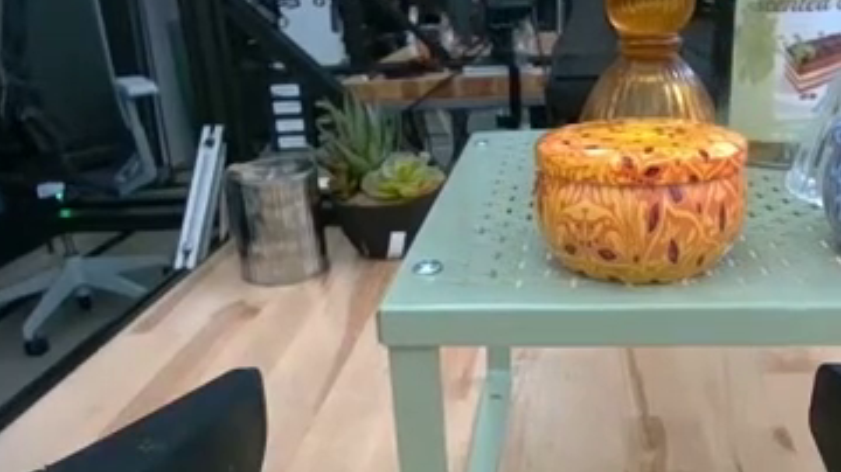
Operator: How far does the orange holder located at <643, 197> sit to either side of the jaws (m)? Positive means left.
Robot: -0.027
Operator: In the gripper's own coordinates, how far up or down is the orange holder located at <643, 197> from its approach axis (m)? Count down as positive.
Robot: -0.009
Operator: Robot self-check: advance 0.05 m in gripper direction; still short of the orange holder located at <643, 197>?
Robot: Yes.
